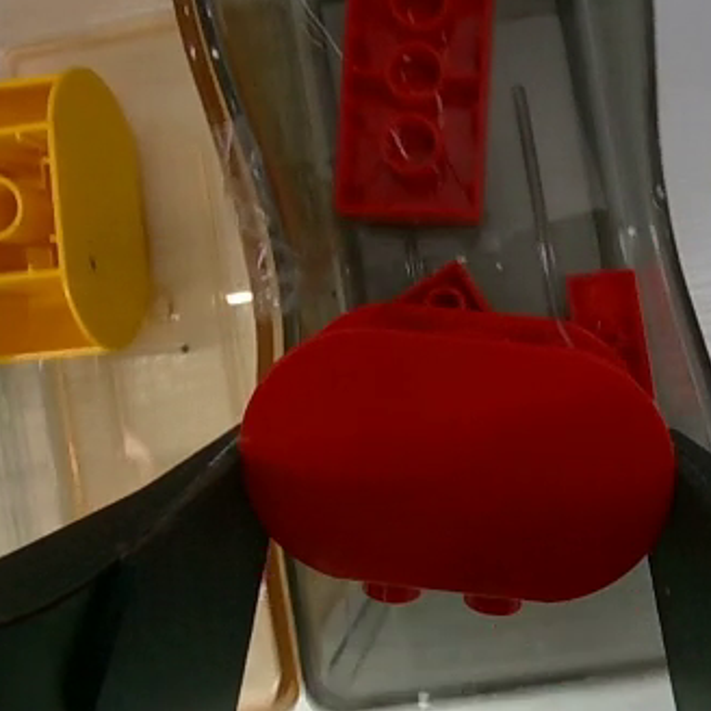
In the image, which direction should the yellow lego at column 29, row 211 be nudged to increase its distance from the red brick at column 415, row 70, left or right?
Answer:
left
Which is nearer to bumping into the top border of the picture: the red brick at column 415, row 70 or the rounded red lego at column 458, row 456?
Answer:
the red brick
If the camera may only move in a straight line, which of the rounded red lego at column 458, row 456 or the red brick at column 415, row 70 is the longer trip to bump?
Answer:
the red brick
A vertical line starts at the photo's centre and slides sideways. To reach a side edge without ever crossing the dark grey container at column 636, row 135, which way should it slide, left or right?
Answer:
left
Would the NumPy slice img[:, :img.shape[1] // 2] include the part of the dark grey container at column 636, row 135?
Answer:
no
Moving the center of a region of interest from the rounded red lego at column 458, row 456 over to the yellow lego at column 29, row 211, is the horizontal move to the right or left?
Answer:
left
